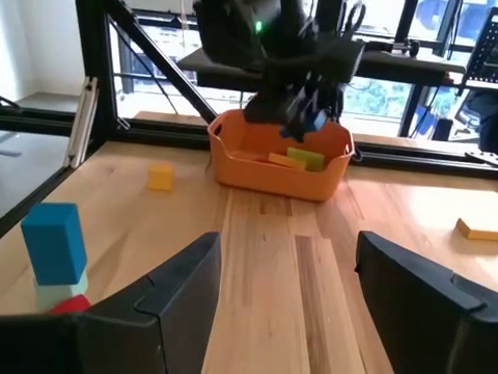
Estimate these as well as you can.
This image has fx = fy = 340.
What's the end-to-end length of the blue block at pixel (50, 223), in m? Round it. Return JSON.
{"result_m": 0.07}
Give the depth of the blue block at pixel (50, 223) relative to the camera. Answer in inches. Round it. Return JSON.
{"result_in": 10}
